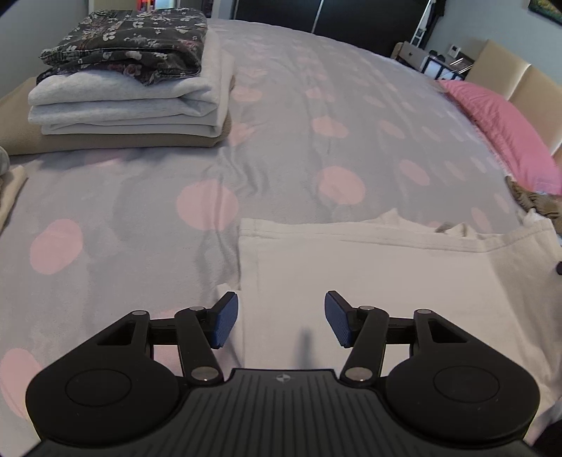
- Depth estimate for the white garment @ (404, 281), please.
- 25.7 centimetres
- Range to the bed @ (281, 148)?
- 35.8 centimetres
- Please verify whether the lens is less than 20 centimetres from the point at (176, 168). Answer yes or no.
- No
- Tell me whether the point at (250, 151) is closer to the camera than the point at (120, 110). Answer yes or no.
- No
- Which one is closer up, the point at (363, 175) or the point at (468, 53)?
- The point at (363, 175)
